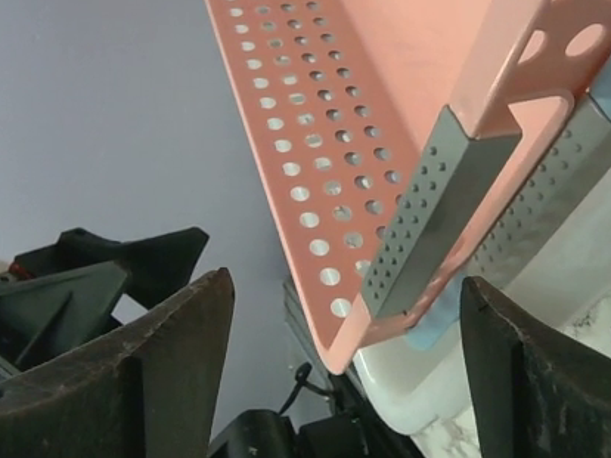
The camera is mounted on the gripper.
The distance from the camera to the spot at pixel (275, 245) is 0.80 m.
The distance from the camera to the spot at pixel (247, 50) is 0.32 m.
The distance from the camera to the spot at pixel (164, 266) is 0.42 m.
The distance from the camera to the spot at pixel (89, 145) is 0.68 m.
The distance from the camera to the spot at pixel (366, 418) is 0.56 m.
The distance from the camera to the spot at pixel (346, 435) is 0.56 m.
